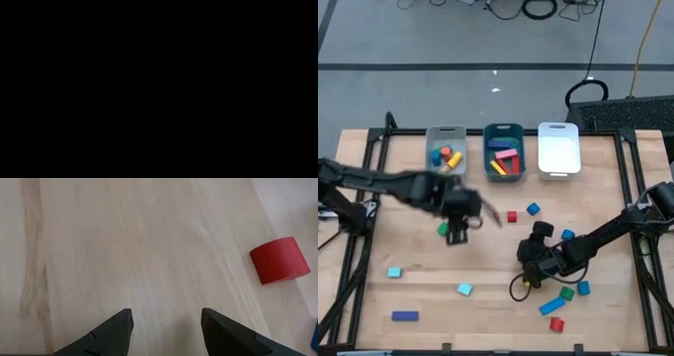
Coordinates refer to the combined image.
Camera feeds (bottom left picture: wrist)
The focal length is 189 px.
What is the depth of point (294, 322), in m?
0.142
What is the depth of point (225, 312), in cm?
12.8
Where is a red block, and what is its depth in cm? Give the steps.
Position in the image: (279, 260)
Edge pixels: (271, 241), (286, 279)
Size in the image = √((286 − 271)² + (279 − 241)²) = 41 px
True size ≈ 3.1 cm
Distance = focal length × true size / size in the image = 189 × 3.1 / 41 = 14.3 cm
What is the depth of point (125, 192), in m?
0.136
